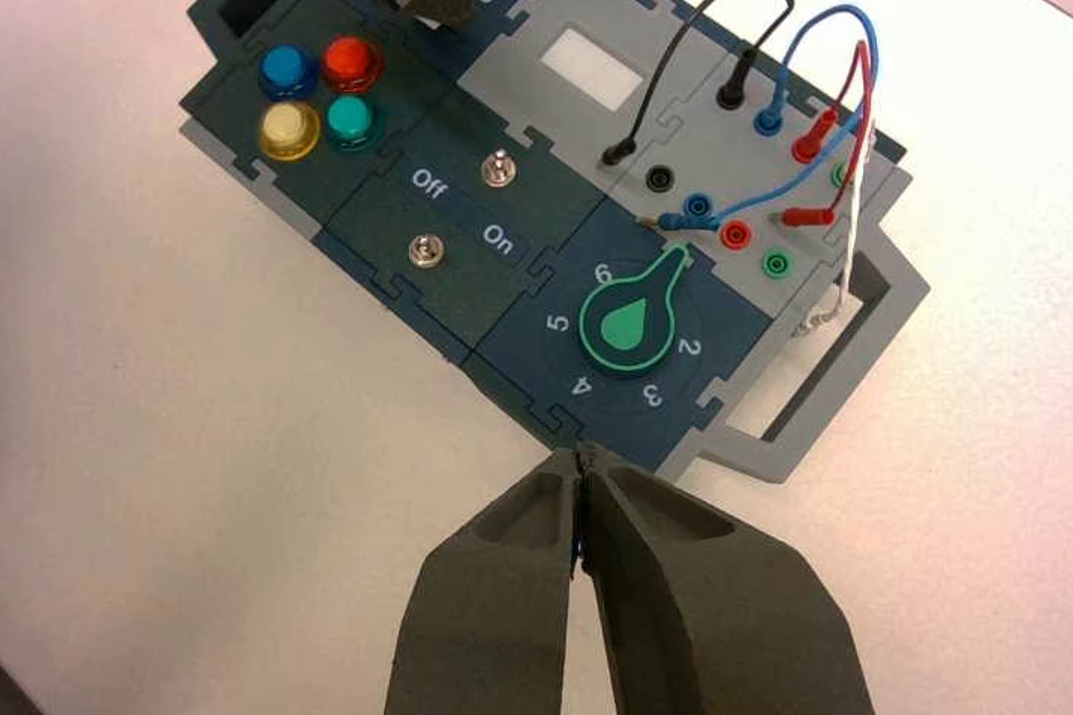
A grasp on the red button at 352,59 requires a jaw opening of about 1.2 inches.
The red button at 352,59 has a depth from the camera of 12.7 inches.
